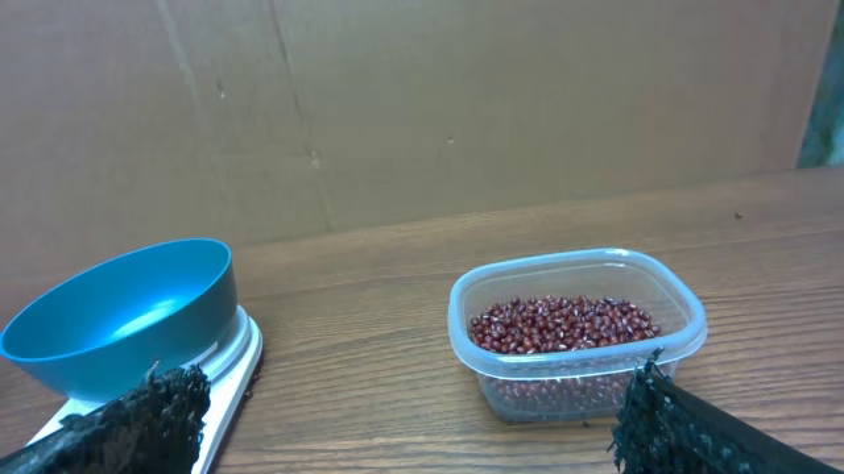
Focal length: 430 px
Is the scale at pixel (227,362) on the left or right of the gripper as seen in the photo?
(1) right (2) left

2

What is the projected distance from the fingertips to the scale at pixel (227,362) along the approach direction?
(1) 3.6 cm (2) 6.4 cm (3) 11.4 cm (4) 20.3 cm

4

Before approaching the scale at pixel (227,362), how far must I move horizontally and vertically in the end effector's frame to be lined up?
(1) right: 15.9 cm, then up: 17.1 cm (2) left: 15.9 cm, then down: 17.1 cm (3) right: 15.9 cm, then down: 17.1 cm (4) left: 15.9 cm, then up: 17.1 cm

2

